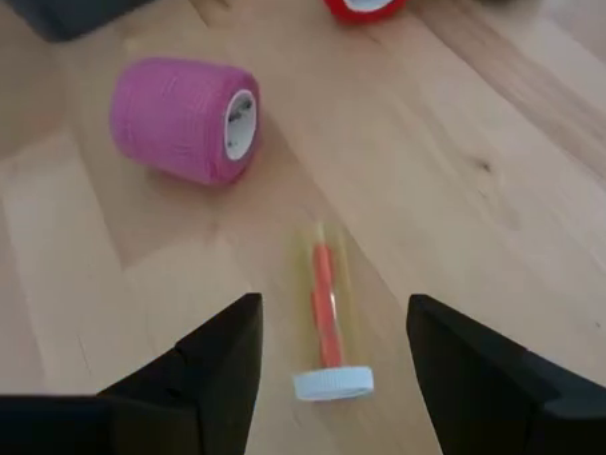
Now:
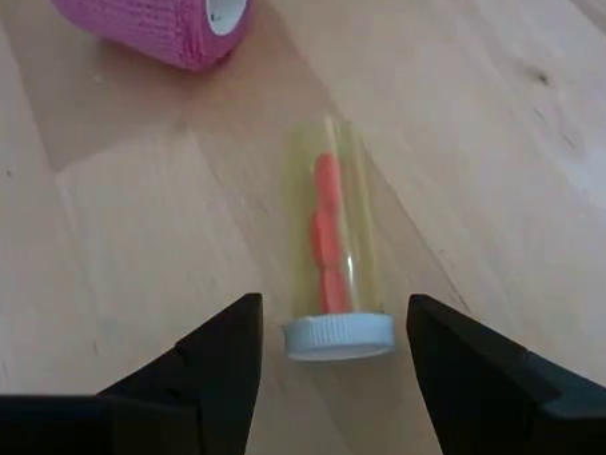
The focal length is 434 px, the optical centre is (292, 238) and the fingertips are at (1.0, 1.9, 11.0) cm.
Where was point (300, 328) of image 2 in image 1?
[307, 379]
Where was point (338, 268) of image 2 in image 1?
[331, 333]
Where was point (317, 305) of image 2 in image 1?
[318, 362]
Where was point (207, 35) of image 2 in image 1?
[225, 161]
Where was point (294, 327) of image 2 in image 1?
[302, 378]
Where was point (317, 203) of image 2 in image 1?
[314, 283]
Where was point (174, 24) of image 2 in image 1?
[202, 152]
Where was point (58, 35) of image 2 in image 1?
[121, 170]
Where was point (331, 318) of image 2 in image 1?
[328, 370]
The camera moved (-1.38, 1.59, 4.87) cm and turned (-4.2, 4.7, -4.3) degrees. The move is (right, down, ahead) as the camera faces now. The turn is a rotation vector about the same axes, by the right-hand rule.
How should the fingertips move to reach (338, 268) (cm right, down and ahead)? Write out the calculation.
In image 1: (331, 333)
Lens distortion: small
With the camera's turn undone = (331, 333) rotated by (4.2, -4.7, 4.3) degrees = (289, 301)
Shift in x = 289 − 338 = -49 px
Pixels from centre = 289 − 292 = -3 px
Depth = (focal length × move right − pixels from centre × move ahead) ÷ shift = (434 × (-1.38) − (-3) × 4.87) ÷ (-49) = (-598.92 − (-14.61)) ÷ (-49) = -584.31 ÷ (-49) = 11.9 cm
Right of the camera = (x − centre x) × depth ÷ focal length = (338 − 292) × 11.9 ÷ 434 = 1.3 cm
Down from the camera = (y − centre y) × depth ÷ focal length = (268 − 238) × 11.9 ÷ 434 = 0.8 cm
From the fingertips = (right, down, depth) − fingertips = (1.3, 0.8, 11.9) − (1.0, 1.9, 11.0) = (0.3, -1.1, 0.9) cm
Would the fingertips close on that exact spot? maybe
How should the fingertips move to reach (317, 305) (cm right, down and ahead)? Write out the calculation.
In image 1: (318, 362)
Lens distortion: small
With the camera's turn undone = (318, 362) rotated by (4.2, -4.7, 4.3) degrees = (274, 328)
Shift in x = 274 − 317 = -43 px
Pixels from centre = 274 − 292 = -18 px
Depth = (focal length × move right − pixels from centre × move ahead) ÷ shift = (434 × (-1.38) − (-18) × 4.87) ÷ (-43) = (-598.92 − (-87.66)) ÷ (-43) = -511.26 ÷ (-43) = 11.9 cm
Right of the camera = (x − centre x) × depth ÷ focal length = (317 − 292) × 11.9 ÷ 434 = 0.7 cm
Down from the camera = (y − centre y) × depth ÷ focal length = (305 − 238) × 11.9 ÷ 434 = 1.8 cm
From the fingertips = (right, down, depth) − fingertips = (0.7, 1.8, 11.9) − (1.0, 1.9, 11.0) = (-0.3, -0.1, 0.9) cm
Would the fingertips close on that exact spot? maybe
